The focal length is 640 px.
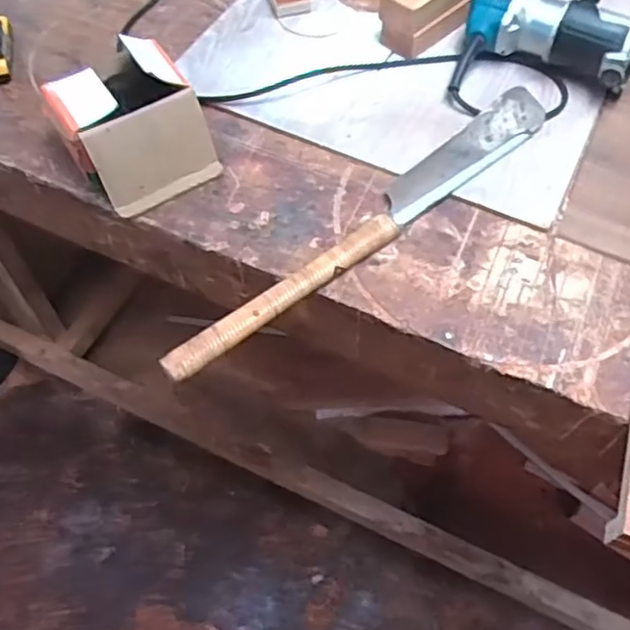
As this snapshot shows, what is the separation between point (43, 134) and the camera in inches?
28.50

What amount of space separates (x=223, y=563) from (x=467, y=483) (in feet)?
1.70

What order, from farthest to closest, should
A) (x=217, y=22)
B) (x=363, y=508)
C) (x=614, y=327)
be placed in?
(x=363, y=508)
(x=217, y=22)
(x=614, y=327)

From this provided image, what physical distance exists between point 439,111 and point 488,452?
0.81 metres

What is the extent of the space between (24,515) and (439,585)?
0.82m

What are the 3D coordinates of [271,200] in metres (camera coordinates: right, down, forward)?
(-0.046, -0.119, 0.672)

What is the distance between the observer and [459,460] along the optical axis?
4.388 feet

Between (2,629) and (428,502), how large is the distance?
2.764 feet

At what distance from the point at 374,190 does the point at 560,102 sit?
0.842 feet

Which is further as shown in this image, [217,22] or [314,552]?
[314,552]

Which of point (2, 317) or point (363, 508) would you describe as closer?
point (363, 508)

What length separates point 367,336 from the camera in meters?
0.65

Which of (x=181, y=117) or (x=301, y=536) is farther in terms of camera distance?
(x=301, y=536)

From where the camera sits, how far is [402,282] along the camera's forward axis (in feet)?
2.03

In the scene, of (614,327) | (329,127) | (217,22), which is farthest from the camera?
(217,22)

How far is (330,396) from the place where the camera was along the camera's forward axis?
1.36 meters

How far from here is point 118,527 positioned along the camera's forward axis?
1.27 metres

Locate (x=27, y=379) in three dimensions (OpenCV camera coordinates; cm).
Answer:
(-62.6, 13.9, 139.8)

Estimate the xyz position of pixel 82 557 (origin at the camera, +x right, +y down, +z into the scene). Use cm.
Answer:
(-44.8, 46.7, 123.7)

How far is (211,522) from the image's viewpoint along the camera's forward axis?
1264mm

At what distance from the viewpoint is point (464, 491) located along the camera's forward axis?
1.33 meters

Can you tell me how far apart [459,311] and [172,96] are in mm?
355

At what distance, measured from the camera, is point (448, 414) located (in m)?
1.34
